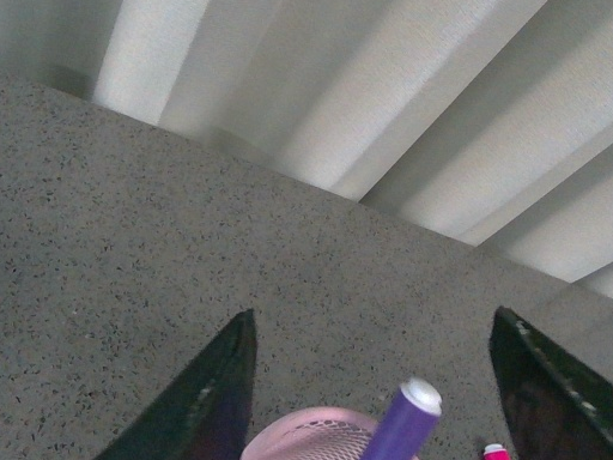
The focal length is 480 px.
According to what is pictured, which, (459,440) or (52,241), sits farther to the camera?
(459,440)

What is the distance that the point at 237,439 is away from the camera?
0.296 ft

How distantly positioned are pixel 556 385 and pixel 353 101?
0.32 metres

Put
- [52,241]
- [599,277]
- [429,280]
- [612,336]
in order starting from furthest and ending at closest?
[599,277] → [612,336] → [429,280] → [52,241]

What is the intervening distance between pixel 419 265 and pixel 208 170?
0.675 ft

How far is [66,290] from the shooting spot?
249mm

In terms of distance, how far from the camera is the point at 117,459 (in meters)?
0.06

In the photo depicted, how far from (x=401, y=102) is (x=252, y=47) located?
0.12m

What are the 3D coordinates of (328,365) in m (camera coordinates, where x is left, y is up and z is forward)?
(-0.015, -0.088, 0.309)

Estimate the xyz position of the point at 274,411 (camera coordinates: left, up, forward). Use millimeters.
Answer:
(18, -102, 269)

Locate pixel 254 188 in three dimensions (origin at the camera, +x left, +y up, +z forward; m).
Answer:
(0.040, 0.032, 0.374)

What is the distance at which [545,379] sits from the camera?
7.7cm

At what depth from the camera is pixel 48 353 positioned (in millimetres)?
227

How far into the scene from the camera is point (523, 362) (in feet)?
0.27

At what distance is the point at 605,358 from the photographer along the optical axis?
516 mm

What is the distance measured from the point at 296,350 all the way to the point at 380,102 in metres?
0.19

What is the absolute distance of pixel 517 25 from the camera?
0.32 m

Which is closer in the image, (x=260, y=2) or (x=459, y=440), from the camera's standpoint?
(x=260, y=2)

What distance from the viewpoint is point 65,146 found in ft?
0.99

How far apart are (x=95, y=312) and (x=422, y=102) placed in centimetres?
26.2

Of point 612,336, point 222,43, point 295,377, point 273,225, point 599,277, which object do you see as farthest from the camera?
point 599,277

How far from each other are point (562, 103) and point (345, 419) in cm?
32.4

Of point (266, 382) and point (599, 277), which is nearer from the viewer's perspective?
point (266, 382)
